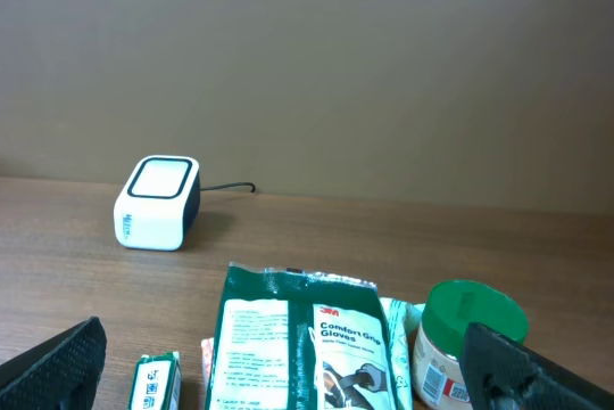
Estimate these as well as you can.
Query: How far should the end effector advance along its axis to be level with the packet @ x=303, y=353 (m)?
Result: About 0.121 m
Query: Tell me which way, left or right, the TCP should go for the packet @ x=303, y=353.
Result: Right
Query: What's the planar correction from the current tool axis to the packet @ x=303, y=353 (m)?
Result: Right by 0.013 m / down by 0.132 m
